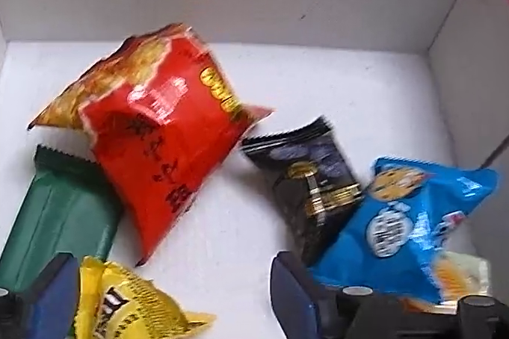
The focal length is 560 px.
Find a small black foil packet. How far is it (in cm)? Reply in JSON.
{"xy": [306, 184], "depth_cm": 25.6}
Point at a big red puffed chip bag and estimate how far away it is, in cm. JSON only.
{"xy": [167, 150], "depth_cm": 23.9}
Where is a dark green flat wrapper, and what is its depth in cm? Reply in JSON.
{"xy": [59, 225], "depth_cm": 25.8}
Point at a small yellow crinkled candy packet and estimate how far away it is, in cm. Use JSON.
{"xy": [134, 318], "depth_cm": 21.2}
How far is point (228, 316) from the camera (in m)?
0.251
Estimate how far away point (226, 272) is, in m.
0.263
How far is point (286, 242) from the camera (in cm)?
27.3
